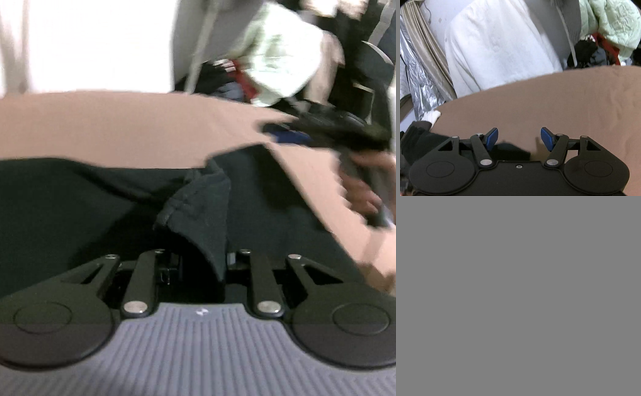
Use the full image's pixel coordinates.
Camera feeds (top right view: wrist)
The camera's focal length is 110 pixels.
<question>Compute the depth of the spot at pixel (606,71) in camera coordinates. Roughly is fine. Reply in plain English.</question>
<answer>About 292mm.</answer>
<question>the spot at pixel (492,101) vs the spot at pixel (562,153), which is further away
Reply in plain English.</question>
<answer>The spot at pixel (492,101), by depth.</answer>
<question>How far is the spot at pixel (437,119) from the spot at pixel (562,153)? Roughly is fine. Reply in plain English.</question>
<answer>That's roughly 731mm.</answer>
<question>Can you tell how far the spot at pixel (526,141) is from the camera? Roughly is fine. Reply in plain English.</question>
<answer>I'd say 230mm.</answer>
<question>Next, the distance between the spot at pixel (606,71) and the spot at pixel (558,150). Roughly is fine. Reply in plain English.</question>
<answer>400mm or so.</answer>
